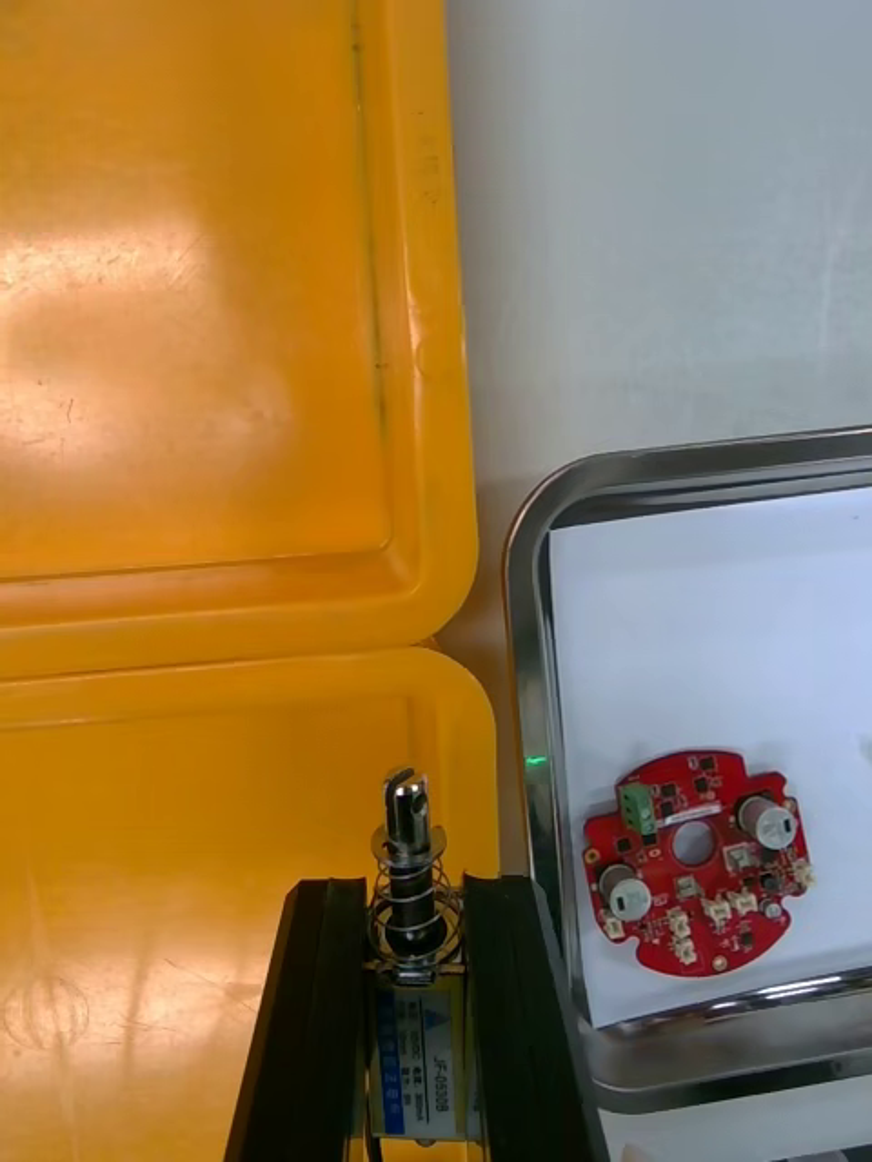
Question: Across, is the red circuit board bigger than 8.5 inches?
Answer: No.

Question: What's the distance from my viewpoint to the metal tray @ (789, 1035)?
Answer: Around 11 inches.

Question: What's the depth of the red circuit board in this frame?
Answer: Around 11 inches.

